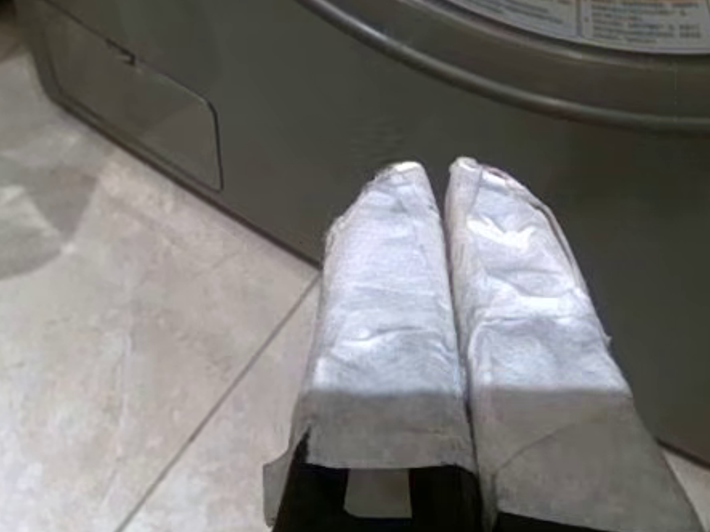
- the point at column 201, row 306 depth from viewpoint: 76.0 centimeters
- the point at column 88, row 298 depth from viewpoint: 75.7 centimeters
- the point at column 117, row 132 depth from viewpoint: 78.7 centimeters
- the point at column 201, row 220 depth from viewpoint: 79.5 centimeters
- the point at column 76, row 93 depth from viewpoint: 77.6 centimeters
- the point at column 319, row 77 depth from viewpoint: 58.2 centimeters
- range the point at column 201, row 306 to the point at column 117, row 132: 15.0 centimeters
